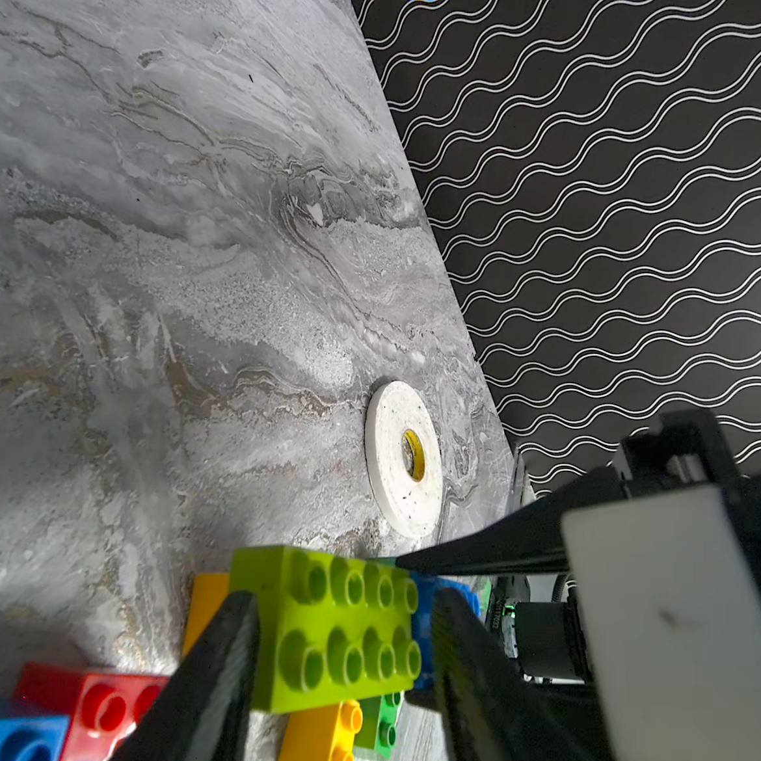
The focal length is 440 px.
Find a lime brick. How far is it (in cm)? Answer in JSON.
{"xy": [339, 648], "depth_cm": 10.9}
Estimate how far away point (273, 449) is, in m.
0.248
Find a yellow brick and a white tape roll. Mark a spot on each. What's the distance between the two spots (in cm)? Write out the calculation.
Yellow brick: at (317, 749), depth ≈ 19.5 cm
White tape roll: at (400, 437), depth ≈ 36.0 cm
Difference across the image ≈ 12.1 cm
Depth difference = 36.0 − 19.5 = 16.5 cm
Straight-line distance = √(difference across the image² + depth difference²) = √(12.1² + 16.5²) = 20.5 cm
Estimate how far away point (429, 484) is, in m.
0.383
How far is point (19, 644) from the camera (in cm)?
13.5
